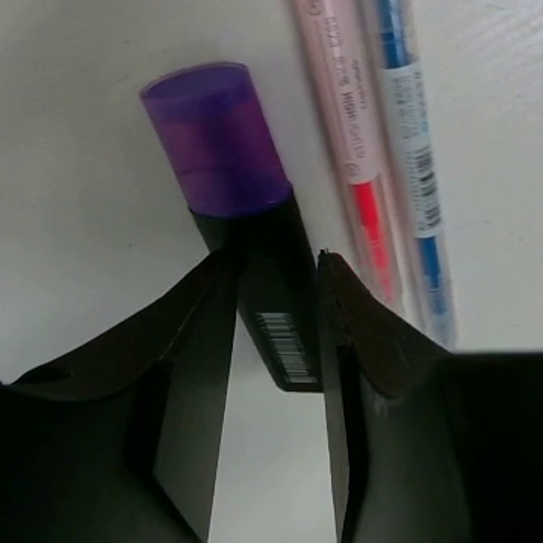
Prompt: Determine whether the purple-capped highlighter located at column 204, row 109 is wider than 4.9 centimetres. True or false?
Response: false

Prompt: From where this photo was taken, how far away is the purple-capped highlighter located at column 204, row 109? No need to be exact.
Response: That's 13 centimetres.

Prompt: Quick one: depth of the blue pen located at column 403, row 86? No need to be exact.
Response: 14 centimetres from the camera.

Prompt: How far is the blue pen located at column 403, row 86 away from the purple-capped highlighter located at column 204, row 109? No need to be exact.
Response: The distance is about 5 centimetres.

